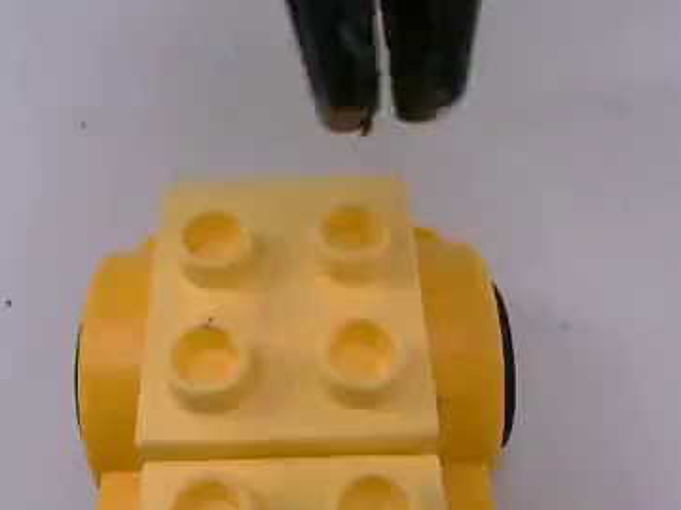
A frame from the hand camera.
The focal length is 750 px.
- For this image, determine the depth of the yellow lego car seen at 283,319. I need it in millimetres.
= 88
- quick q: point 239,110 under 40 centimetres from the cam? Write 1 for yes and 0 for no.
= 1
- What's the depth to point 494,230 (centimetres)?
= 15.0
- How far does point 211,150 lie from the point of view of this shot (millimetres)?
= 162
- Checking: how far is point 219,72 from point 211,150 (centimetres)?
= 2.6
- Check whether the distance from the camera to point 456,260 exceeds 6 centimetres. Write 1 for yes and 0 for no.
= 1
